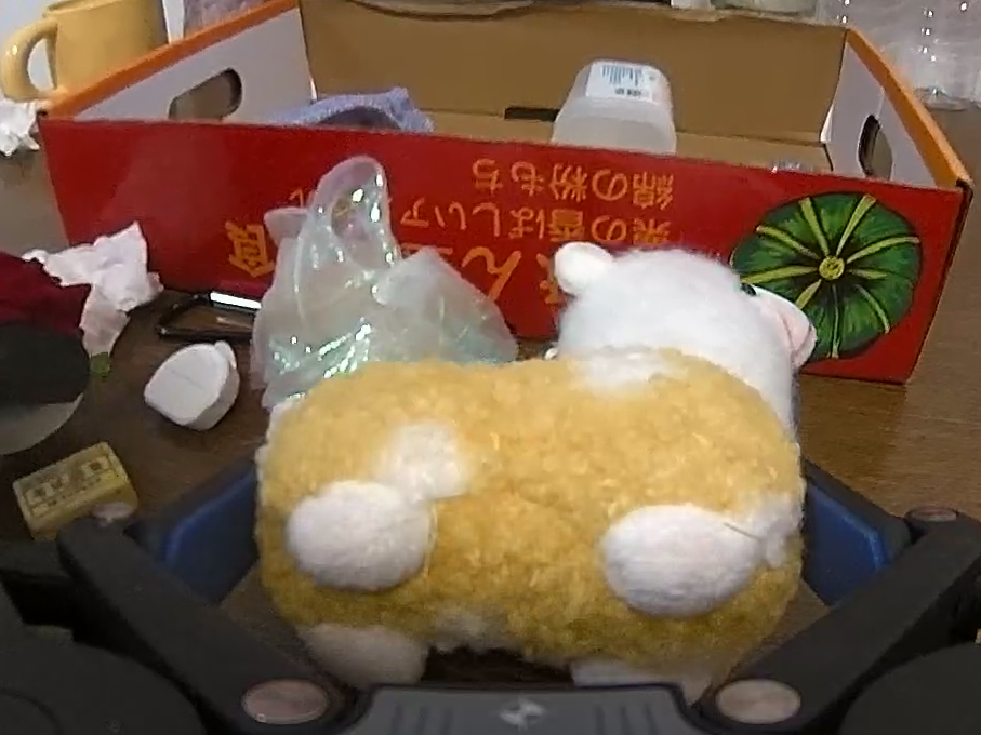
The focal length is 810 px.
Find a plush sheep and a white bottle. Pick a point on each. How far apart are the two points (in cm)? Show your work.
Plush sheep: at (524, 469), depth ≈ 10.5 cm
White bottle: at (620, 101), depth ≈ 27.9 cm
Offset in the image plane ≈ 9.4 cm
Depth offset = 27.9 - 10.5 = 17.4 cm
Straight-line distance = √(offset in the image plane² + depth offset²) = √(9.4² + 17.4²) = 19.8 cm
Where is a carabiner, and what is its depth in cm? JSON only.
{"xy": [198, 317], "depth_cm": 27.9}
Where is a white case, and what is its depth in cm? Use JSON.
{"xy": [189, 382], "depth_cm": 22.6}
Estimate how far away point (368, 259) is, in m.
0.20
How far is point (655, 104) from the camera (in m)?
0.28
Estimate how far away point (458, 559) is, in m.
0.10
